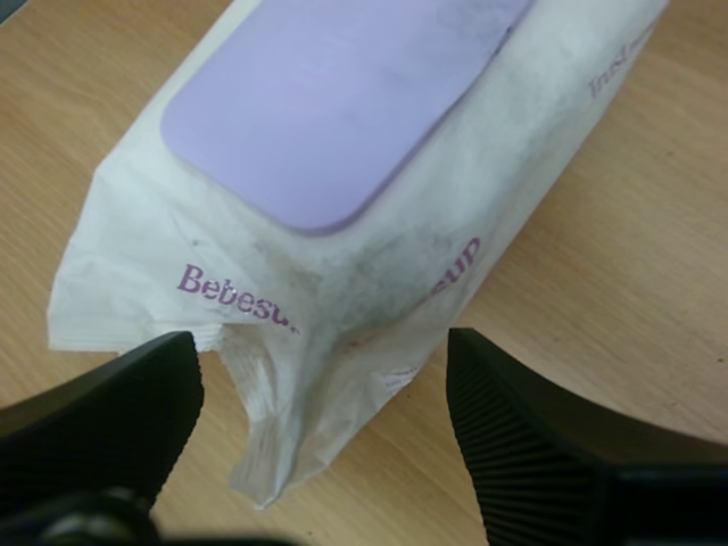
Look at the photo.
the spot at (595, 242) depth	17.2 cm
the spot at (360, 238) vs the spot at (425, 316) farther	the spot at (425, 316)
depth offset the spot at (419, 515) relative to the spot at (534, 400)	7.9 cm
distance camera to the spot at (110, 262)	14.0 cm
